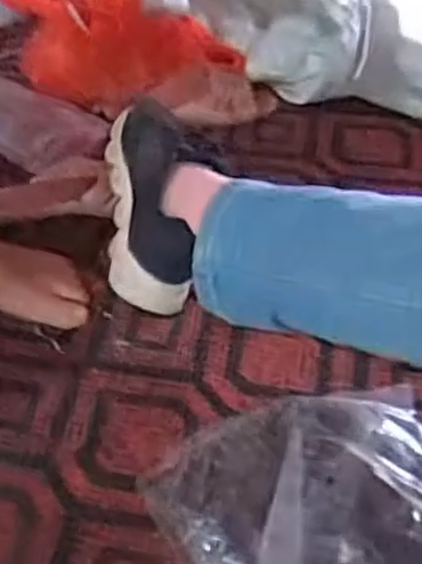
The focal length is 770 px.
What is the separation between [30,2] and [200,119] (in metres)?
0.26

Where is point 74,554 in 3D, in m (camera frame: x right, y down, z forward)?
(-0.099, 0.196, 0.561)

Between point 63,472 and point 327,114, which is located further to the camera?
point 327,114

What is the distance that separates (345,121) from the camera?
0.95 meters

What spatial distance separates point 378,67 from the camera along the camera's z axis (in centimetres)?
87.3

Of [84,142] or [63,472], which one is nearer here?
[63,472]

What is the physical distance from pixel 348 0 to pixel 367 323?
14.81 inches

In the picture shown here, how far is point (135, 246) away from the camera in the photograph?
0.68 m

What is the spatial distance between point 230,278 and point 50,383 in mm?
180

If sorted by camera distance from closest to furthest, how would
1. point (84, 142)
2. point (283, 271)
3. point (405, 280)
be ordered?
point (405, 280) → point (283, 271) → point (84, 142)

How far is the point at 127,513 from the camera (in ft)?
1.92

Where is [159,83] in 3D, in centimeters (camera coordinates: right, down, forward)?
(-6.7, -25.3, 97.6)

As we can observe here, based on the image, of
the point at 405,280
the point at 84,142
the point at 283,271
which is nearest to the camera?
the point at 405,280

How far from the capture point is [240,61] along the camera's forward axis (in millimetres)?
1003

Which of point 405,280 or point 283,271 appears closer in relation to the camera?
point 405,280

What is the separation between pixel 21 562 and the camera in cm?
55.6

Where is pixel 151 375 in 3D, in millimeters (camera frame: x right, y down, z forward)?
(-53, 80, 675)

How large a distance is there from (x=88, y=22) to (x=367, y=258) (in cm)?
57.6

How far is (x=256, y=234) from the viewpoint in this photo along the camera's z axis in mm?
631

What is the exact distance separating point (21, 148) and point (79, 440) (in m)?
0.39

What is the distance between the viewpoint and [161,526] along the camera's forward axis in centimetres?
57.0

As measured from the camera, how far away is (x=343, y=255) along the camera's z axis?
577 millimetres

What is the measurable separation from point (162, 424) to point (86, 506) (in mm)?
91
